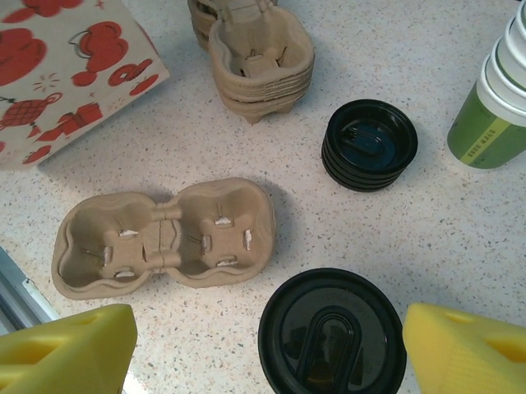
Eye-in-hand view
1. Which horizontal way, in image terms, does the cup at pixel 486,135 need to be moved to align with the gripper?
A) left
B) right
A
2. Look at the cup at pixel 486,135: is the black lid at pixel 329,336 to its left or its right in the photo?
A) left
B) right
A
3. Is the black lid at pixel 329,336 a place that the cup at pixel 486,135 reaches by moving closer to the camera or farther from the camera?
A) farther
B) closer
B
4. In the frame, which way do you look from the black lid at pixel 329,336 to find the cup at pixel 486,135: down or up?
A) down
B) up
B
